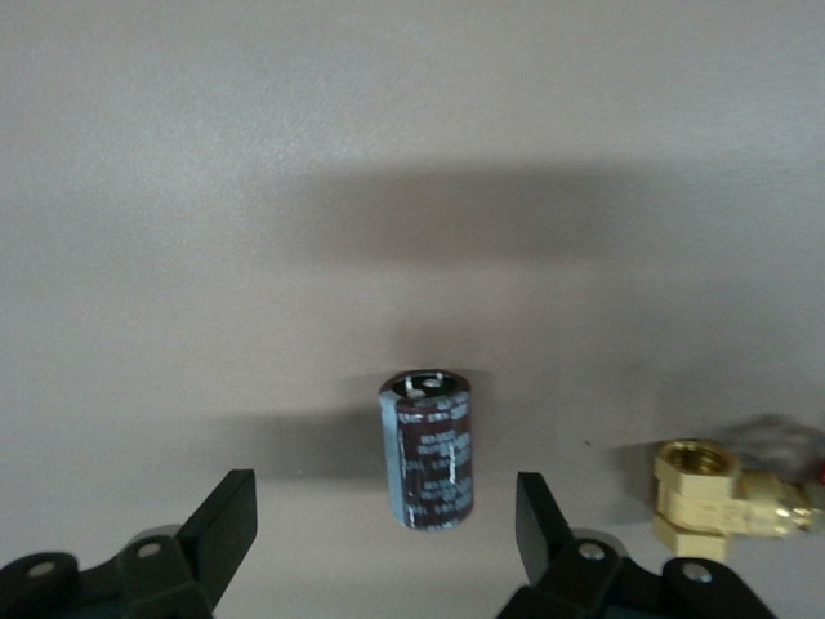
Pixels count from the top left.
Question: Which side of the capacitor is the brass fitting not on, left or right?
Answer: left

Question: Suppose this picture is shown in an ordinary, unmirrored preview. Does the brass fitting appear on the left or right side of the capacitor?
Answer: right

